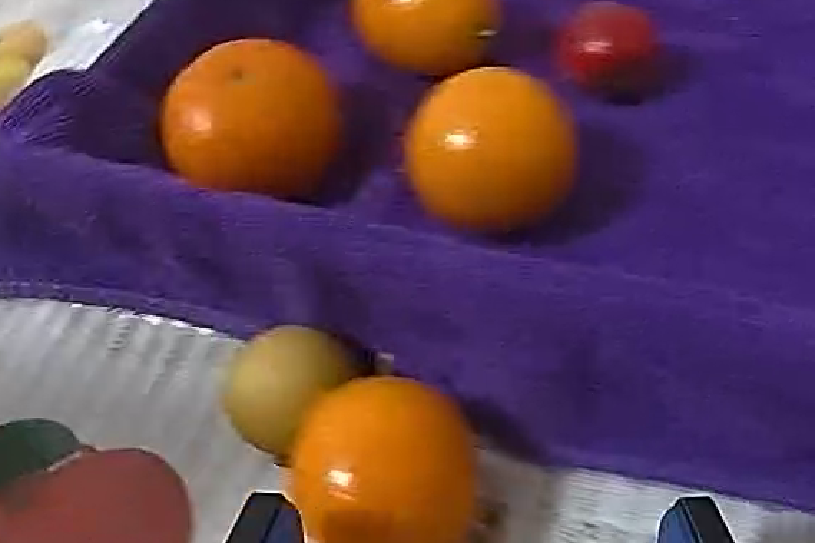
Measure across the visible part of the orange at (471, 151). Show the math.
Actual size ≈ 3.5 cm
Edge pixels: (403, 151), (577, 151)
Size in the image = 577 - 403 = 174 px
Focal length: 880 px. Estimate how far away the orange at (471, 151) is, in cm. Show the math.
Distance from the camera = focal length * actual size / size in the image = 880 * 3.5 / 174 = 17.7 cm
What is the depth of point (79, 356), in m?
0.187
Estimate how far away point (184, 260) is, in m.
0.169
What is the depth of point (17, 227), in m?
0.186
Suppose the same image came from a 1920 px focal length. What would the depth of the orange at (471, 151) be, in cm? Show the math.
Distance from the camera = focal length * actual size / size in the image = 1920 * 3.5 / 174 = 38.6 cm
